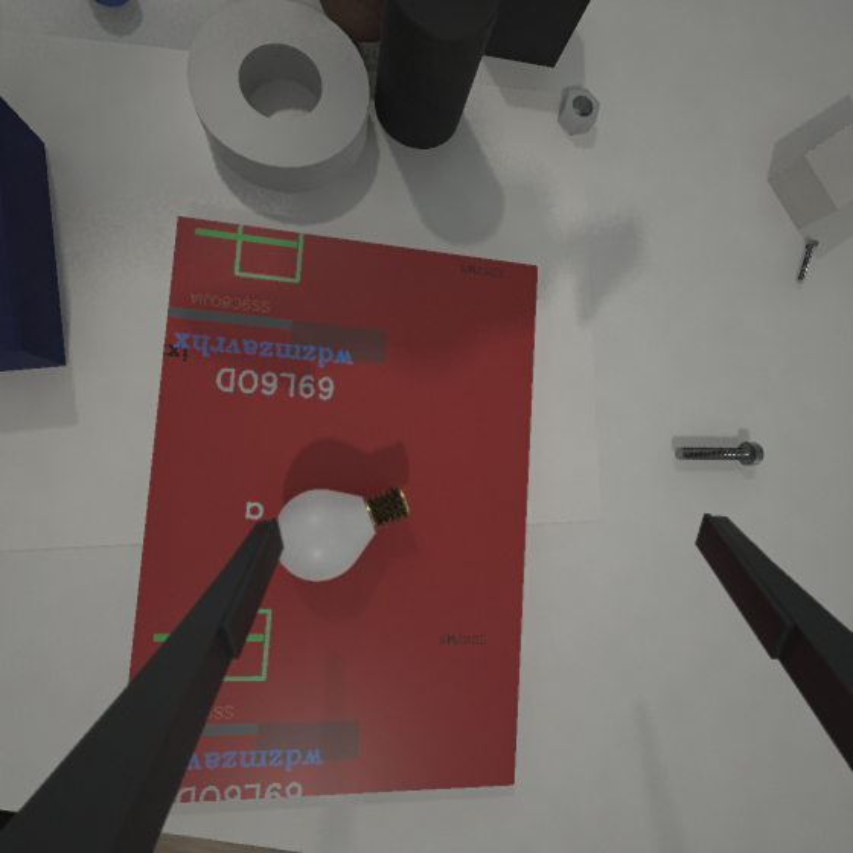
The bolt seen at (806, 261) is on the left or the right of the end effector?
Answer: Right
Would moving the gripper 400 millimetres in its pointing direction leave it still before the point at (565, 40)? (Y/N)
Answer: N
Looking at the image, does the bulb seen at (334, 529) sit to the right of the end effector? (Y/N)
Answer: N
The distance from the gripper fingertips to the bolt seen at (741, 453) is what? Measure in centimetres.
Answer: 16.8 centimetres
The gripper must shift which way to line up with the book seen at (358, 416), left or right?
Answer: Left
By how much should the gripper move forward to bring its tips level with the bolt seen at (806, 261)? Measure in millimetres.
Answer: 165 millimetres
